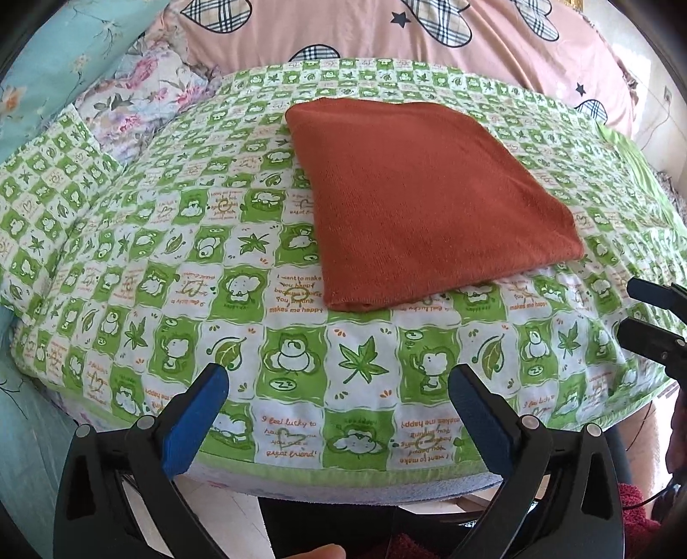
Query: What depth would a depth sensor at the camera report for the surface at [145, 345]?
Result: I'd say 150mm.
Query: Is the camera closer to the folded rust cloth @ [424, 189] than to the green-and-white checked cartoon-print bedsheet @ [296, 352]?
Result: no
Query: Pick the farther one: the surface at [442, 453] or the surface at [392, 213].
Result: That's the surface at [392, 213].
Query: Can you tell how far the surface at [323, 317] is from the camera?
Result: Close to 160mm.
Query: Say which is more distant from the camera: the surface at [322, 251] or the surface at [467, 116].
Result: The surface at [467, 116] is further.
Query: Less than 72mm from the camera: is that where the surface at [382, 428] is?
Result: no
